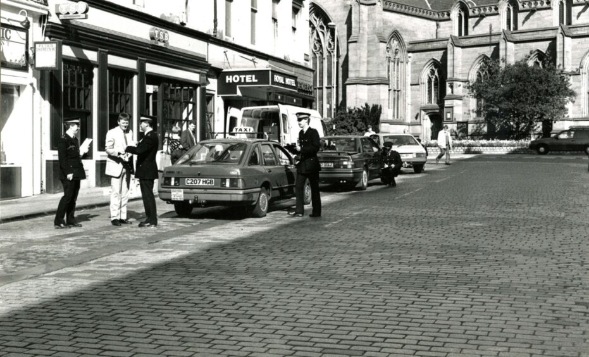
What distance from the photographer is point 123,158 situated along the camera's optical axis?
1272cm

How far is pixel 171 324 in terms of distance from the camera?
6.02 m

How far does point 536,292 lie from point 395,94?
2596 inches

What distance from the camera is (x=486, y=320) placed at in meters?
6.07

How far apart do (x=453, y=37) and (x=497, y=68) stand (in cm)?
747

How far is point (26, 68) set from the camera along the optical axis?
17531mm

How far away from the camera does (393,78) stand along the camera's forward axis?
71562 millimetres

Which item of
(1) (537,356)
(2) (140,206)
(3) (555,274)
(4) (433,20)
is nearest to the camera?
(1) (537,356)

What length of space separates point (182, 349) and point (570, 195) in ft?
48.9

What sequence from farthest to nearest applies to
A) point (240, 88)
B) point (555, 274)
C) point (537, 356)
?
1. point (240, 88)
2. point (555, 274)
3. point (537, 356)

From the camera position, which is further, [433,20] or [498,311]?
[433,20]

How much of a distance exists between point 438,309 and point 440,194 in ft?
42.2

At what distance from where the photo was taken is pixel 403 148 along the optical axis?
95.2 ft

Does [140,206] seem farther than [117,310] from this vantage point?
Yes

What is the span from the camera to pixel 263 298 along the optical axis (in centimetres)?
696

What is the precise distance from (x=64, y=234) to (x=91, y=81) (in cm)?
900

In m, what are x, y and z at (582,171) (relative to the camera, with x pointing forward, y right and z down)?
(29.81, 11.19, -0.28)

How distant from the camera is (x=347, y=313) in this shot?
635 cm

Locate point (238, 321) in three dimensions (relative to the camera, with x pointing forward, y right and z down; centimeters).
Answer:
(608, -45, 113)

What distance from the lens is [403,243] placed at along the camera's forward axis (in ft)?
34.3

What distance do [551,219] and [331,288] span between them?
7.22m

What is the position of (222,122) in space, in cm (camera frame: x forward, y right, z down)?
(2797, -262, -204)

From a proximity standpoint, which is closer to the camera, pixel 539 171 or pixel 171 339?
pixel 171 339
